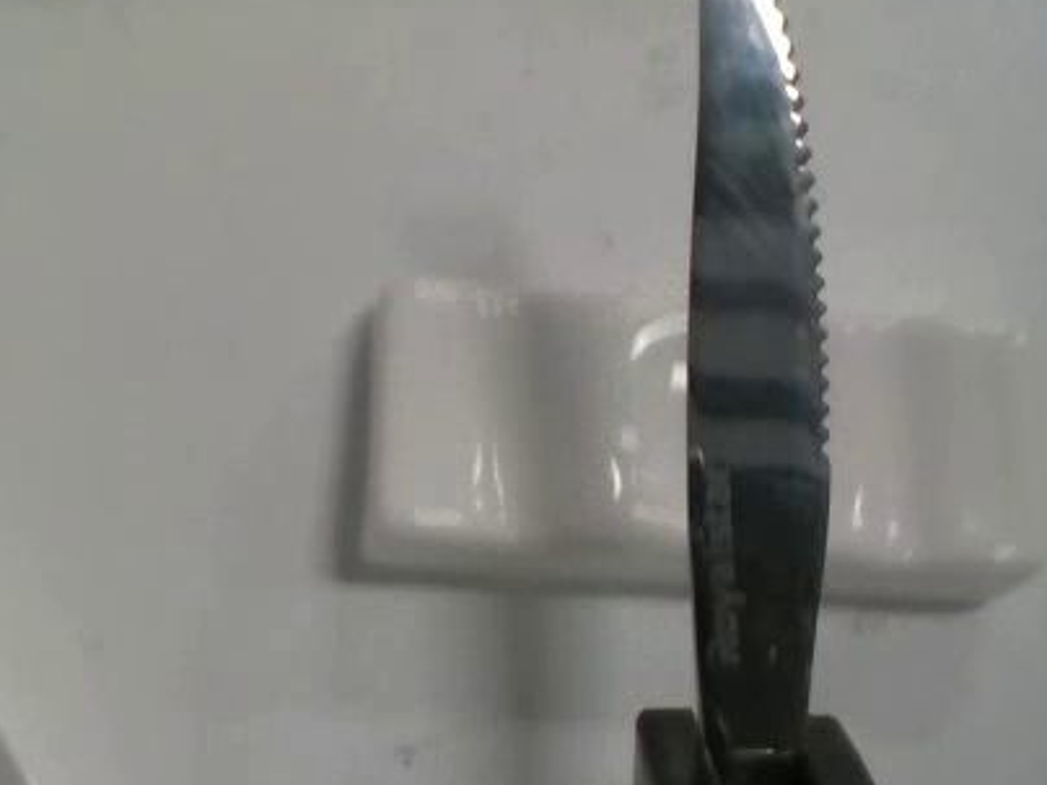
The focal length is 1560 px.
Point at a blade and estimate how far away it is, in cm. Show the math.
Position in the image: (758, 470)
Opposite edges: (690, 360), (822, 360)
Size in pixels = 822 − 690 = 132 px
True size ≈ 1.4 cm
Distance = focal length × true size / size in pixels = 1560 × 1.4 / 132 = 16.5 cm
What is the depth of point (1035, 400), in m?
0.250
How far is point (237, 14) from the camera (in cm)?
24.6
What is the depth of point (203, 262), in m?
0.241
